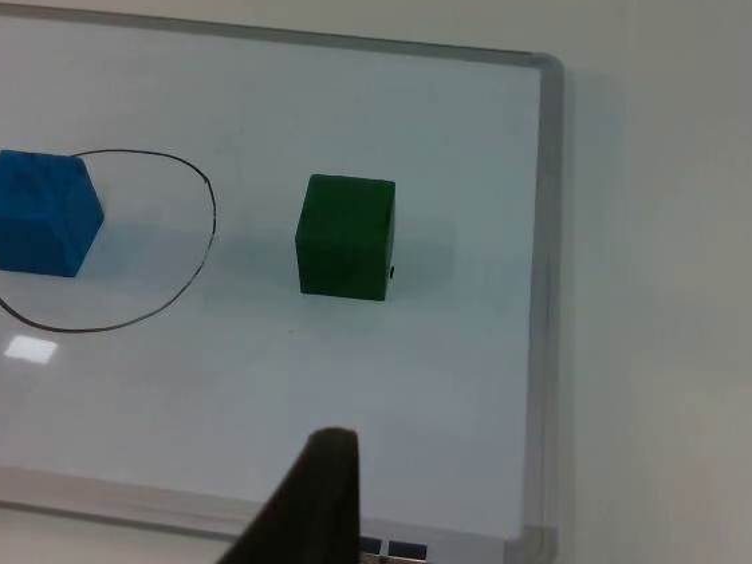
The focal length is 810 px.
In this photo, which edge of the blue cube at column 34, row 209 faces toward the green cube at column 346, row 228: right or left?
right
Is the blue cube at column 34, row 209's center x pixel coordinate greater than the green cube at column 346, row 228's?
no
